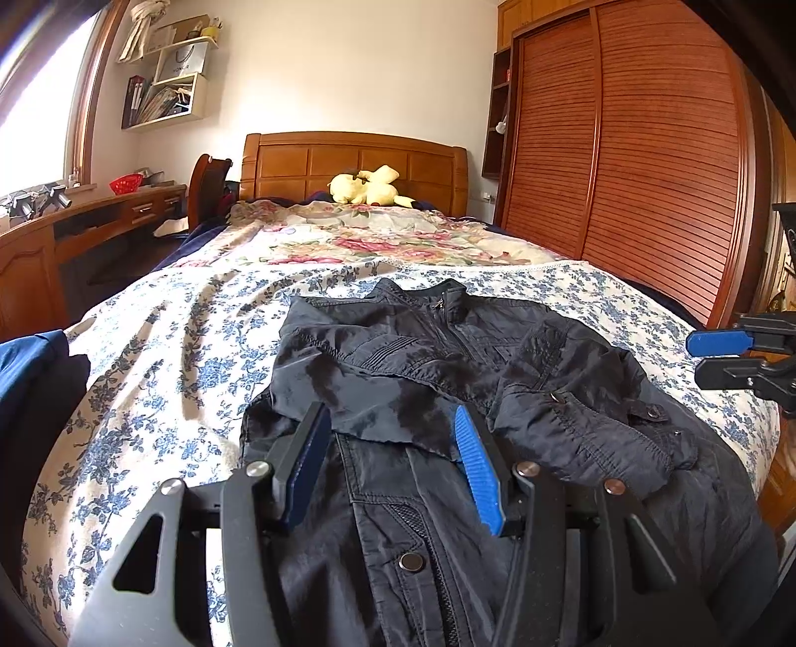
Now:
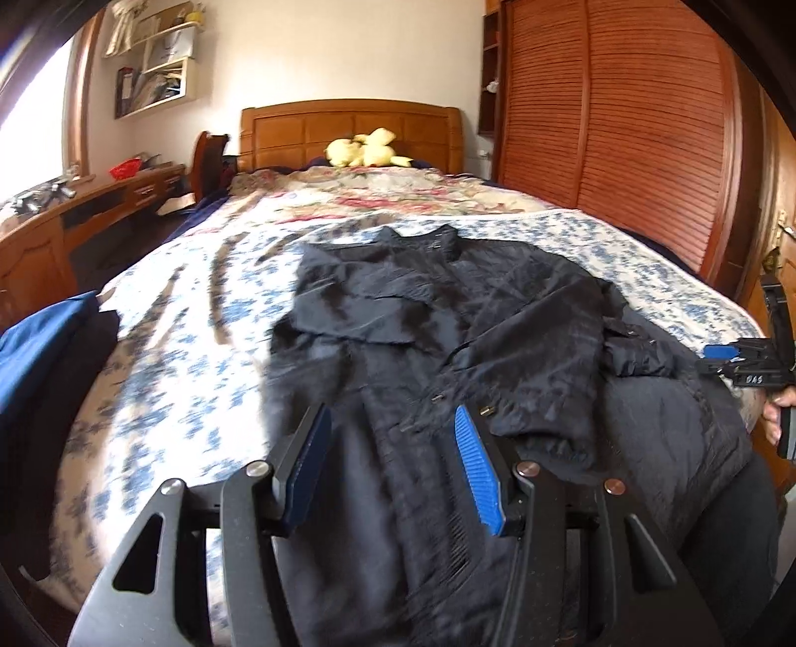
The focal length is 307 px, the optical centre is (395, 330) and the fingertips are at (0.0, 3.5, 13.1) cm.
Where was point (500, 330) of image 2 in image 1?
[512, 416]
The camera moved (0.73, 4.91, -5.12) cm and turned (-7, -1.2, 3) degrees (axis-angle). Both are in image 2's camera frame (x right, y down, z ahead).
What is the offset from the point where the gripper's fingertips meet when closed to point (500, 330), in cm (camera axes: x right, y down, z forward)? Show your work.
Match in image 1: (512, 416)
Lens distortion: too large to triangulate
Depth by eye: about 28.5 cm
Right of the camera: about 10.1 cm
Down from the camera: about 0.0 cm
From the fingertips = (right, down, depth) - fingertips = (10.1, 0.0, 28.5) - (0.0, 3.5, 13.1) = (10.1, -3.5, 15.4) cm
Would the fingertips close on that exact spot? no
